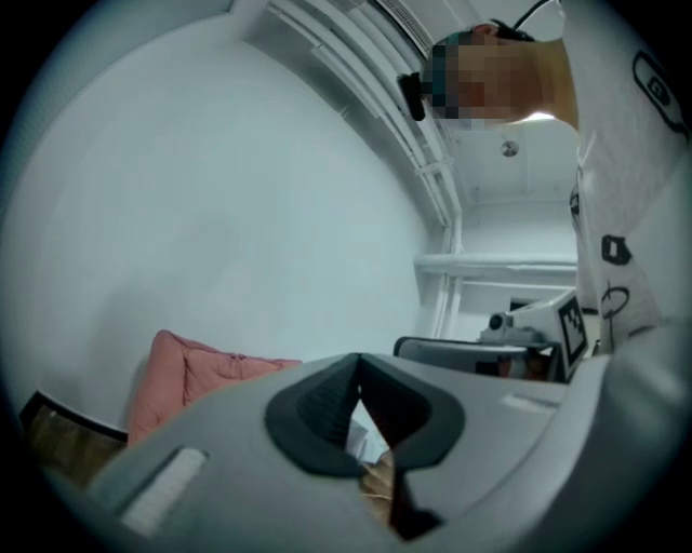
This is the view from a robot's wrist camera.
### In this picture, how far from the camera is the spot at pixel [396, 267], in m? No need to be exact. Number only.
1.7

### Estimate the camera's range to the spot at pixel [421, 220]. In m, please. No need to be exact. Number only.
2.1

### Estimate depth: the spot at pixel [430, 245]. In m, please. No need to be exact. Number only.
2.3

